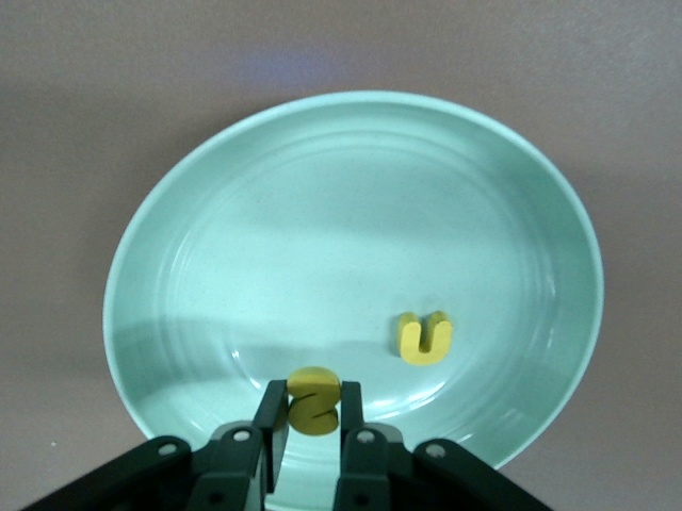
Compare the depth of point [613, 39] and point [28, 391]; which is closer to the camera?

The nearer one is point [613, 39].

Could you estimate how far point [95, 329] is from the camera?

Depth: 18.0 cm.

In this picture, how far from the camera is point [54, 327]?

It's 17.8 cm away.

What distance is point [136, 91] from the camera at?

Somewhere near 14.4 cm.

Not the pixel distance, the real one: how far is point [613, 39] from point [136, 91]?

I'd say 17.3 cm.

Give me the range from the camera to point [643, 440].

Looks like 23.6 cm.

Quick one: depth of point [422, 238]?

Around 17.1 cm.

